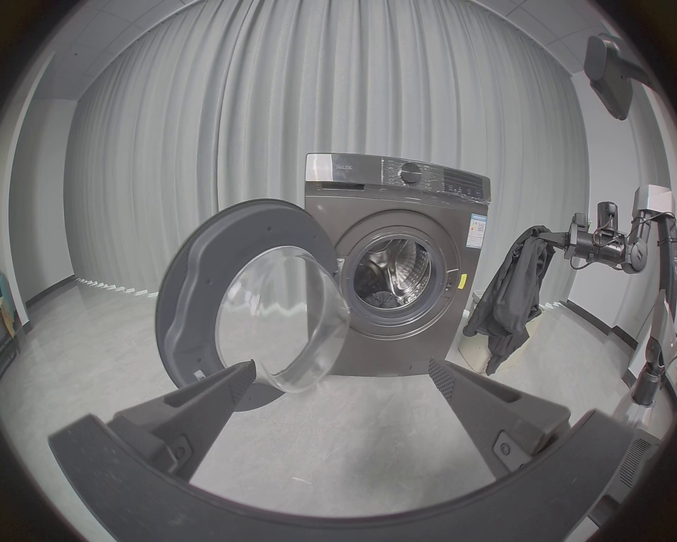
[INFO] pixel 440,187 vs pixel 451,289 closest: pixel 440,187
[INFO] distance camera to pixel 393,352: 67.2 cm
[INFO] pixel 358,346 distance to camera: 66.6 cm
